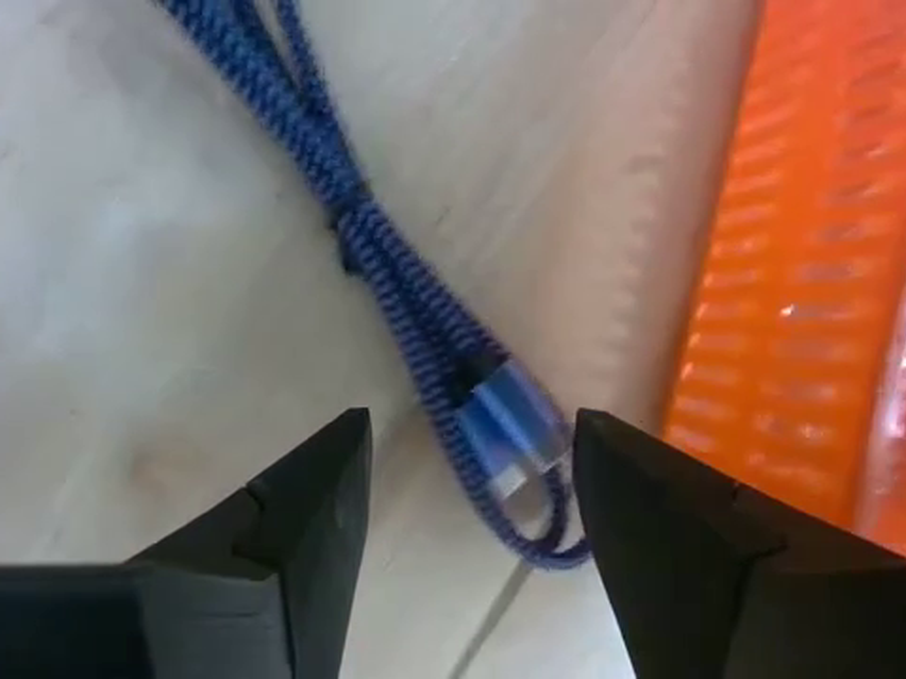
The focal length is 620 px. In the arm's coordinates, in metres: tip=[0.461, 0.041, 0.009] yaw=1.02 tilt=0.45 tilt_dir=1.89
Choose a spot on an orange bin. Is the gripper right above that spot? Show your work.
Orange bin: pixel (844, 283)
Going straight down, the gripper lands at: (467, 434)
Gap right in the picture ~ 0.054 m
Gap up in the picture ~ 0.029 m
Picture right, in the arm's axes = (cos(yaw), sin(yaw)) = (cos(1.02), sin(1.02)) = (0.523, 0.852)
Picture up, in the arm's axes = (-sin(yaw), cos(yaw)) = (-0.852, 0.523)
Move = gap right * picture right + gap up * picture up = 0.054 * (0.523, 0.852) + 0.029 * (-0.852, 0.523) = (0.004, 0.061) m
New position = tip + move = (0.461, 0.041) + (0.004, 0.061) = (0.465, 0.102) m
Distance to move = sqrt(0.004**2 + 0.061**2) = 0.061 m
Lined up (within 0.02 m)? 0.061 >= 0.02, so no
